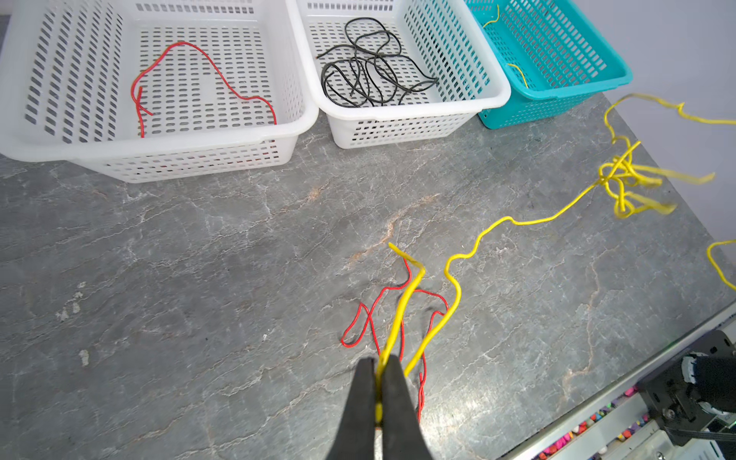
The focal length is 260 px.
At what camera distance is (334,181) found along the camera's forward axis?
366 mm

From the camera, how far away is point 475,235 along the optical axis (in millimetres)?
379

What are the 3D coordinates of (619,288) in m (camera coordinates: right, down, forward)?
(0.376, 0.089, 0.395)

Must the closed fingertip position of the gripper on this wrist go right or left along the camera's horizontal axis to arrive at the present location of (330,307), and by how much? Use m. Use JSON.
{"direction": "left", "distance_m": 0.049}

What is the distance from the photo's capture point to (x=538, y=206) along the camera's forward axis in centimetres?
42.3

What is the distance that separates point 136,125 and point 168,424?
328 millimetres

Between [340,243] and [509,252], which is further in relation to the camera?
[509,252]

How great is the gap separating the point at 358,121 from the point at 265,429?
31.9 centimetres

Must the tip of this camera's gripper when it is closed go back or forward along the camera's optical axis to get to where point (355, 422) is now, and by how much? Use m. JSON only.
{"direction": "back", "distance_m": 0.029}

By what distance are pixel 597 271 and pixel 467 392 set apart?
281 millimetres

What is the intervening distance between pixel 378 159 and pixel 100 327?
1.193 ft

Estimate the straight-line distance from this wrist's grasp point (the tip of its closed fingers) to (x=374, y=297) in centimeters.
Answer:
22.7

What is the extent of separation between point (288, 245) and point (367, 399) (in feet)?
0.890

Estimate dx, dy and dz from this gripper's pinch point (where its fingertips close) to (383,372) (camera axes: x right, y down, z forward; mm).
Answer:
(4, -7, -11)

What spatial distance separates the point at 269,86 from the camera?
15.52 inches

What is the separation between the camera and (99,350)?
250 mm

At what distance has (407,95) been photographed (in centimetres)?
43.9

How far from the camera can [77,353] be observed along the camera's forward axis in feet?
0.807

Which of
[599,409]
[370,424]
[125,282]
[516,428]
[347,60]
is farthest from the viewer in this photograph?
[347,60]

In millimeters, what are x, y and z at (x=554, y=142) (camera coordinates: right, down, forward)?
(343, -148, 490)

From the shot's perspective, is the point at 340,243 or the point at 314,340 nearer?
the point at 314,340

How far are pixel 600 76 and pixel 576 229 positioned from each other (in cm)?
26.8

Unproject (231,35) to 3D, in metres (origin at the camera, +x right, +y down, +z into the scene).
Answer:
(-0.229, -0.288, 0.418)

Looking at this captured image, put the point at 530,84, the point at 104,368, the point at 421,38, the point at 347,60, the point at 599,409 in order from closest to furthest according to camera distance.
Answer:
the point at 104,368
the point at 599,409
the point at 347,60
the point at 421,38
the point at 530,84

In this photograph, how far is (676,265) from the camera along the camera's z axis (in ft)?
1.433

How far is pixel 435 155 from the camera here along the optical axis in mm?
419

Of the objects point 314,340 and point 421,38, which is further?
point 421,38
